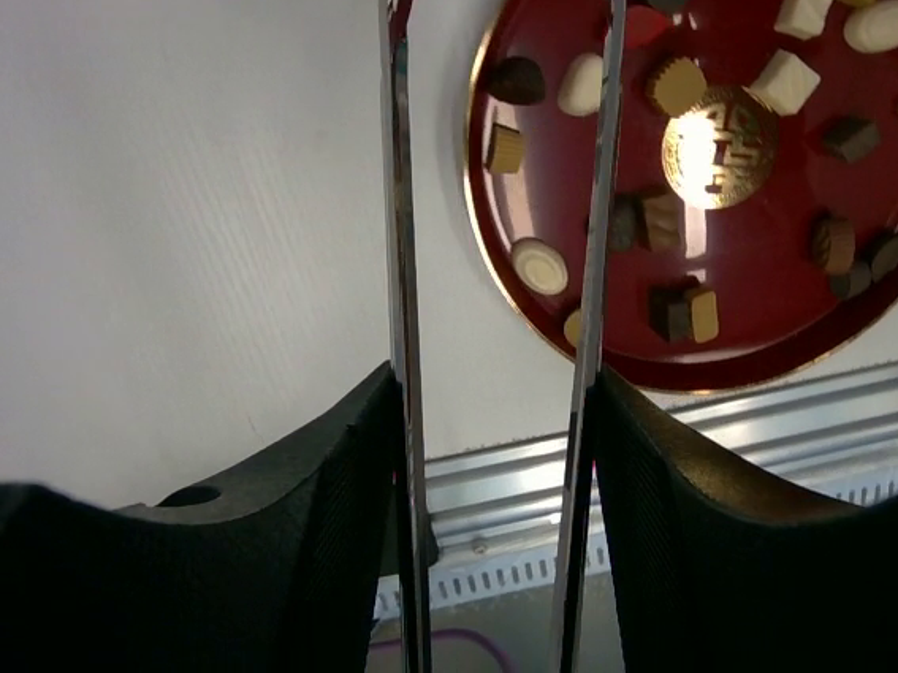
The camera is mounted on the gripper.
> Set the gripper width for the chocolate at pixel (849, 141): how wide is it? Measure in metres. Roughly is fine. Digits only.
0.03
